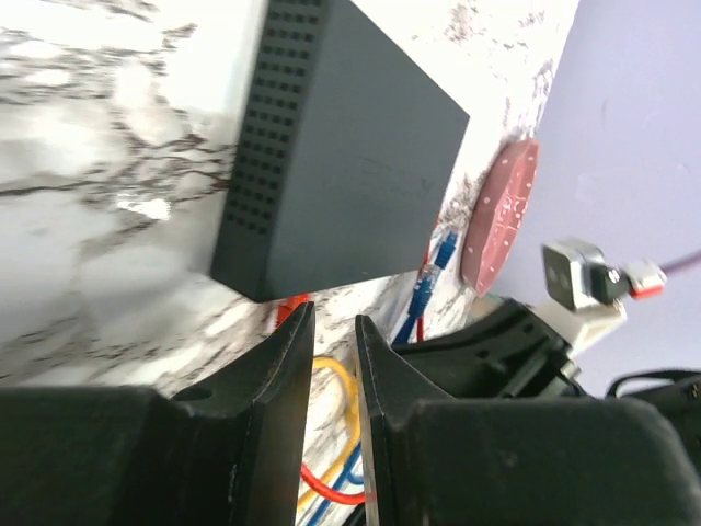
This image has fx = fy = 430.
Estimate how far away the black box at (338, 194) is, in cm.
15.5
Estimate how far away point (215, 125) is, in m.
0.134
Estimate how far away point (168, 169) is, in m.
0.125
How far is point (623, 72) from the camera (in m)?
0.564
